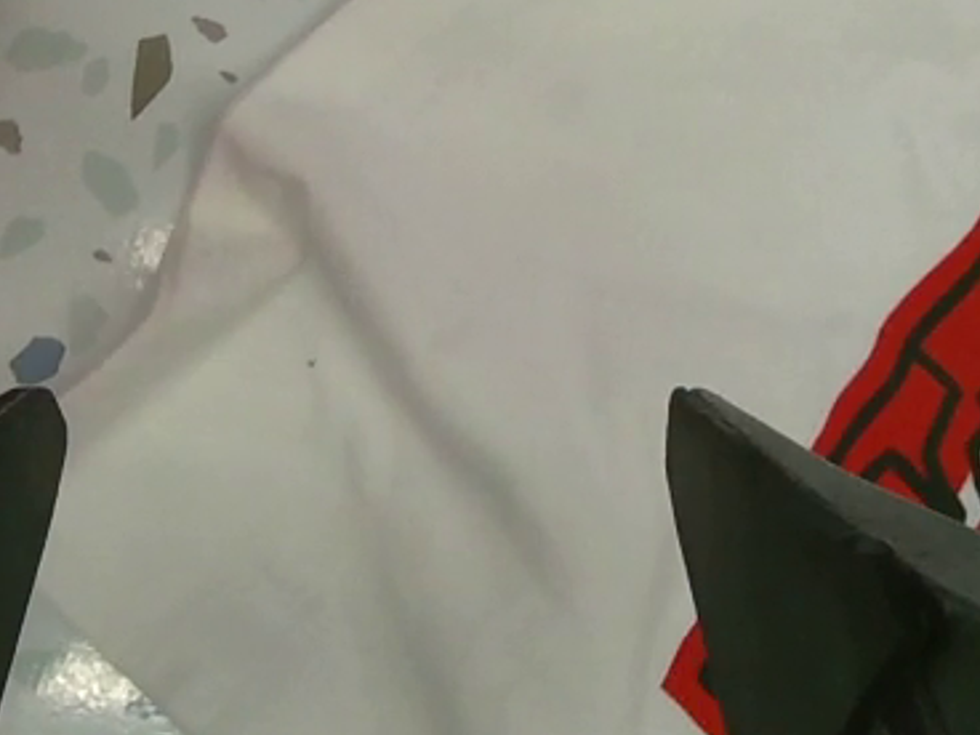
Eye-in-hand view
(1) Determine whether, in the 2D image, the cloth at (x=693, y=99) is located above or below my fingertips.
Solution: above
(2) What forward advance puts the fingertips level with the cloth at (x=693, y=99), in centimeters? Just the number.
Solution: 20.4
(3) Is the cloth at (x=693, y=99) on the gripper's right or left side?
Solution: right
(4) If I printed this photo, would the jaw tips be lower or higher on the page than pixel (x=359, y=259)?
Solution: lower
